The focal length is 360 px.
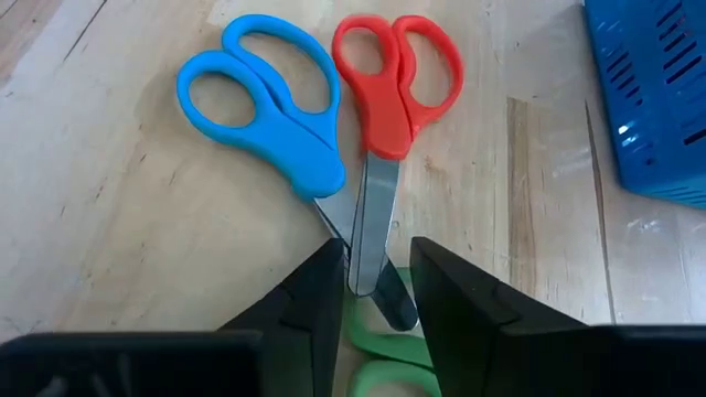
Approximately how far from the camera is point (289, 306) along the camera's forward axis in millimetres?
67

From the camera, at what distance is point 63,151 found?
10.9 centimetres

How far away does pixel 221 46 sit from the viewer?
0.448 ft

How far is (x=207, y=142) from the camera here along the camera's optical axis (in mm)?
122

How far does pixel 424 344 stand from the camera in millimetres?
110

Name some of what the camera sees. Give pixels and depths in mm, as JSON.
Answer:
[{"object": "red-handled scissors", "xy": [393, 89], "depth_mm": 138}, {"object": "blue-handled scissors", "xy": [270, 116], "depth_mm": 121}, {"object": "green-handled scissors", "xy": [385, 353], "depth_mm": 108}]

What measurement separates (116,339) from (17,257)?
3.56 inches

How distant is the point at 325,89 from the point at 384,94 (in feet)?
0.076

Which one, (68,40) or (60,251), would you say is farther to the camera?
(68,40)

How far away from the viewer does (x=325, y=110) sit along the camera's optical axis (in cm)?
13.0

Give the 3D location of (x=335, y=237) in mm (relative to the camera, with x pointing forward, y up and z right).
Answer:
(107, -12, -5)

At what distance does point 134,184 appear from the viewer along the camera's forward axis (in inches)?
4.37

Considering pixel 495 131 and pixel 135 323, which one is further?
pixel 495 131

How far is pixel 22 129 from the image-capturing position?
109 mm

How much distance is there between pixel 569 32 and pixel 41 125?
0.783 feet

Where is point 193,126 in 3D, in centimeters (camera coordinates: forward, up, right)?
(12.3, 2.4, -5.4)

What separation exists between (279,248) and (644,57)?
170 millimetres
